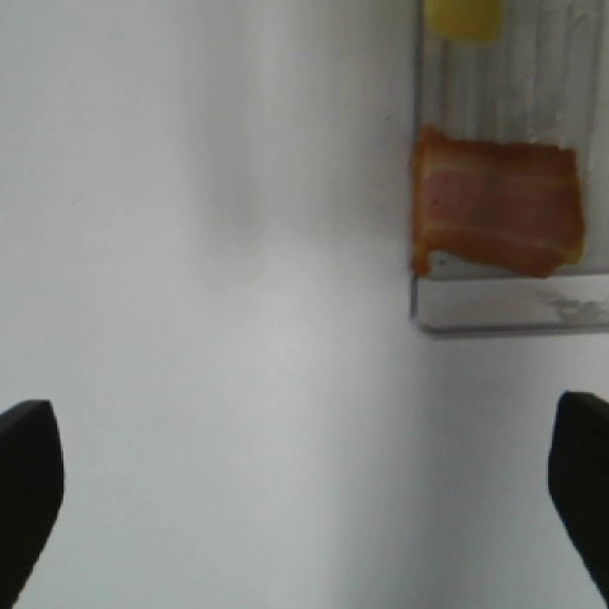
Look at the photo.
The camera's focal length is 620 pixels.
To hold on to the bacon strip with a single half-width crop, which side should I cut away, left or right?
=> left
Would a small pan to the right move the bacon strip closer to the edge of the picture?
=> no
